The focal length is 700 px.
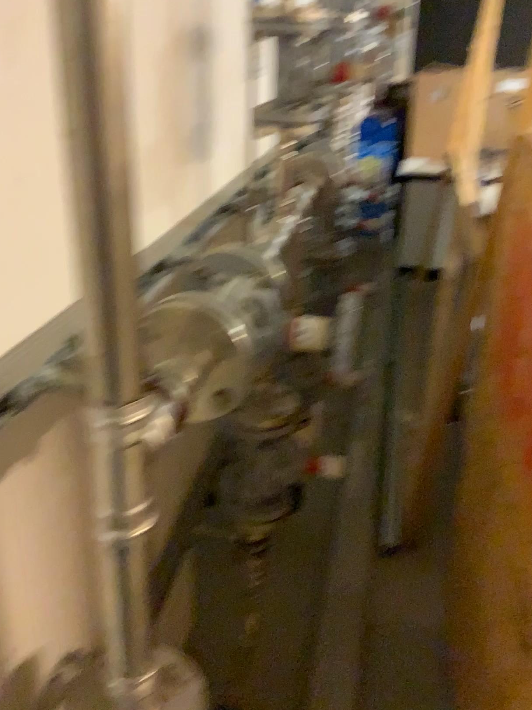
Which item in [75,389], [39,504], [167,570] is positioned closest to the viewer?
[75,389]

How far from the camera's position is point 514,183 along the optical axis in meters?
1.34

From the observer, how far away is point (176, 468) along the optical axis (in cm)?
144

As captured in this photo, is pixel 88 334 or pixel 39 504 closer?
pixel 88 334

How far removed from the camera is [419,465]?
2.42m

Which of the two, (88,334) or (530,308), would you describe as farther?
(530,308)

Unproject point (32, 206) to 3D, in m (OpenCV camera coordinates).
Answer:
(-0.28, -0.18, 0.83)

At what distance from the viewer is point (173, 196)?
140cm

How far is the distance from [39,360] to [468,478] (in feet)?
3.34

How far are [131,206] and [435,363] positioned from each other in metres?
1.38

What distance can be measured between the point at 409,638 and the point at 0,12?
1.94 m

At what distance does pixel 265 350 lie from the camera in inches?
38.6

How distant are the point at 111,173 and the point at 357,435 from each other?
227 centimetres

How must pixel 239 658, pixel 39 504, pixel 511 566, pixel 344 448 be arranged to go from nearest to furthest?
pixel 39 504
pixel 511 566
pixel 239 658
pixel 344 448

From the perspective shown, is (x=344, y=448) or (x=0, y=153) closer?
(x=0, y=153)

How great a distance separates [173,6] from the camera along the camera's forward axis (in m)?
1.32

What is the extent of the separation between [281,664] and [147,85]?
5.06 feet

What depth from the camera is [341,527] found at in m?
2.40

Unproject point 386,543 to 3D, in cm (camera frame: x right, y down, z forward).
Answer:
(42, 65, 247)

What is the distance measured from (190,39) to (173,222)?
0.41 metres

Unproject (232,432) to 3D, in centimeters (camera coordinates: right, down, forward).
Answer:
(-7, 16, 144)

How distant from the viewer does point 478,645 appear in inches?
52.3

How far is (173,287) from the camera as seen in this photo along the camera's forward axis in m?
1.01
